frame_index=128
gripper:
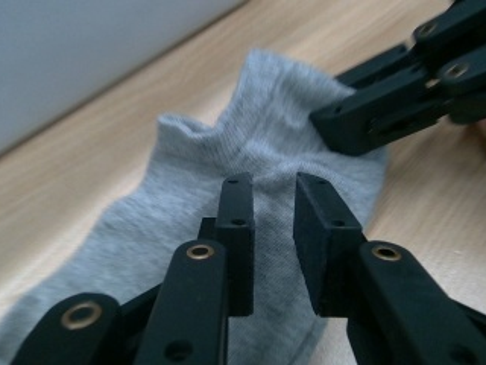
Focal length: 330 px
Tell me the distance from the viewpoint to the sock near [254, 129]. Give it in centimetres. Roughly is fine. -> It's about 10 centimetres away.
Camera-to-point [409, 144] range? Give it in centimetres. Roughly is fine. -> Around 15 centimetres.
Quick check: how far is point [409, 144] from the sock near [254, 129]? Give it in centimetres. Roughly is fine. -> About 9 centimetres apart.
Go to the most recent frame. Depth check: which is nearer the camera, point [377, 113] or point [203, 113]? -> Pretty sure it's point [377, 113].
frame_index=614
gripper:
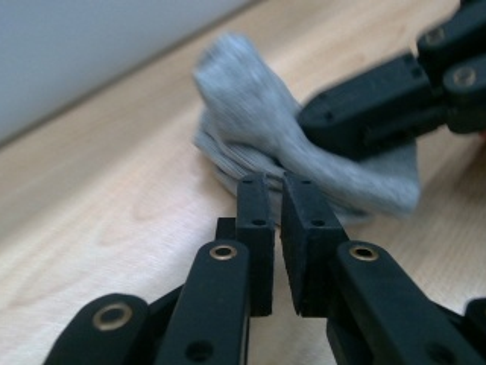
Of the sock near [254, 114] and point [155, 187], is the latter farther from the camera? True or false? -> true
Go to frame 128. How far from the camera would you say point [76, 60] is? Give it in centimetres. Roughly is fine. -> Point [76, 60] sits about 13 centimetres away.
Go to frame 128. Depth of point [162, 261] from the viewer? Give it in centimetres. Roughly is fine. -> 10 centimetres.
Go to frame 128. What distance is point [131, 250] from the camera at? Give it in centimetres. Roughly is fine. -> I'd estimate 10 centimetres.
